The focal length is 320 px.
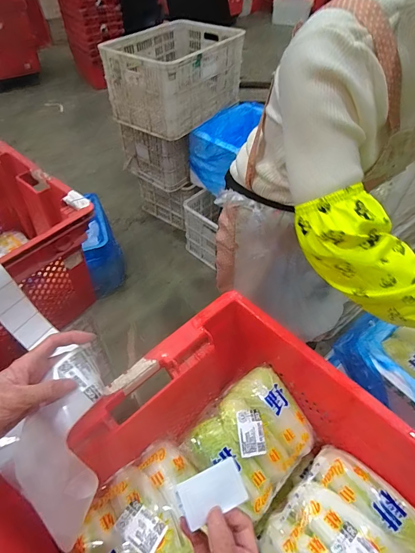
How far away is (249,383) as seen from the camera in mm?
515

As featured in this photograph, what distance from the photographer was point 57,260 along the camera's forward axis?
694 mm

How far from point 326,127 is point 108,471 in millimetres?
547

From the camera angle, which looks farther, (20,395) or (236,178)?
(236,178)

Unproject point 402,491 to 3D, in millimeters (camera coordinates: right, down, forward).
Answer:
(266, 292, 455)

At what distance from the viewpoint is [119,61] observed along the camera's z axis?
4.324 ft

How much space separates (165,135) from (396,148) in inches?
45.61

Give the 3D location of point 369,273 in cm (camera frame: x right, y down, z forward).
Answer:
(21.6, -0.5, 43.6)

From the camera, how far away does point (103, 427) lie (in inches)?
16.10

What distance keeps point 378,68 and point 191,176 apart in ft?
4.395

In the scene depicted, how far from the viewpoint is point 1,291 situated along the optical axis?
0.577 metres

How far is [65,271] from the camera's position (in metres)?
0.736

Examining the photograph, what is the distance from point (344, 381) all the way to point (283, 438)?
0.428ft

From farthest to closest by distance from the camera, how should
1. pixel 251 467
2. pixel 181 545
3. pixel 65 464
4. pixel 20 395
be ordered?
pixel 251 467 → pixel 181 545 → pixel 65 464 → pixel 20 395

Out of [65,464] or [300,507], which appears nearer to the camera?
[65,464]

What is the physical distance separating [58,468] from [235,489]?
0.196m

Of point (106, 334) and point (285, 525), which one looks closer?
point (285, 525)

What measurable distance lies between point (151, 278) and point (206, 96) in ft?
2.979

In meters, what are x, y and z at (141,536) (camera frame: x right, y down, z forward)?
(-0.082, 0.321, 0.408)

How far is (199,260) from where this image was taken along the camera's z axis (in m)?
1.828

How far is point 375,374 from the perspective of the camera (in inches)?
24.32

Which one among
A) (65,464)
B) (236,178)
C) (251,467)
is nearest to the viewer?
(65,464)

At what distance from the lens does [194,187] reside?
175.1 cm
